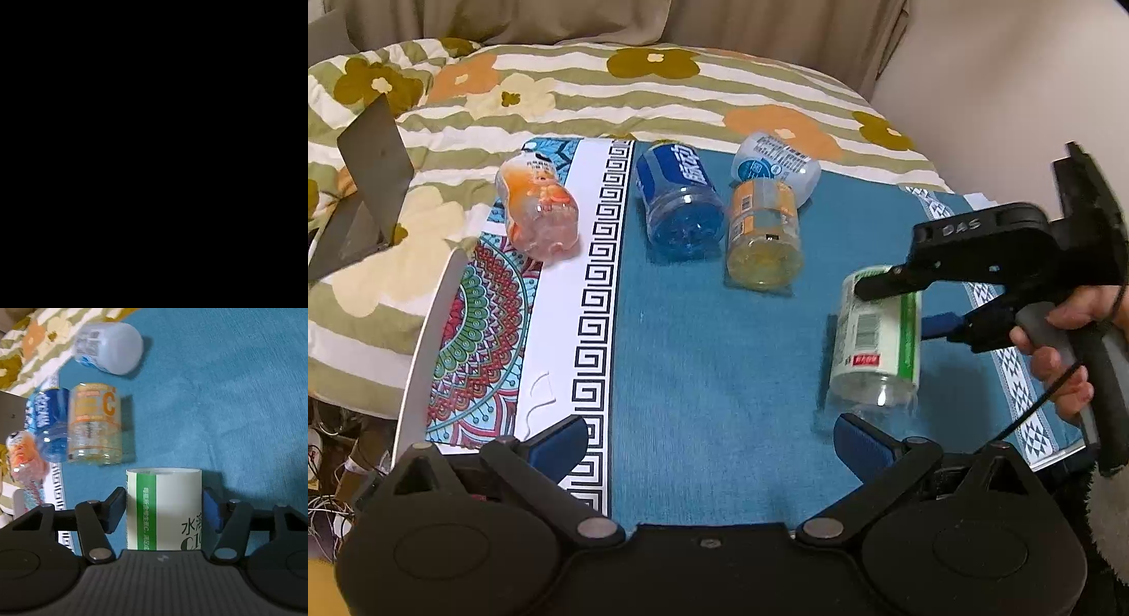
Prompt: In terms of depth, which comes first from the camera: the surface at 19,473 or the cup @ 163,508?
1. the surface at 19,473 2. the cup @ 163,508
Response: 2

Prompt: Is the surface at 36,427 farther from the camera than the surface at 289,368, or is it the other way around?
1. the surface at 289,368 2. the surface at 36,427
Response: 2

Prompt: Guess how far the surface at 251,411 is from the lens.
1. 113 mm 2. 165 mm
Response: 2

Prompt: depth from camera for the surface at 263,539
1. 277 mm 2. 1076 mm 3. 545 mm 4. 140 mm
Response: 4

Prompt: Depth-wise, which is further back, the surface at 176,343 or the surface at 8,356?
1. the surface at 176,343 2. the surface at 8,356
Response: 2

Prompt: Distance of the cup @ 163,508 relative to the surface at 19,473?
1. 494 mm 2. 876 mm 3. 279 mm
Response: 3

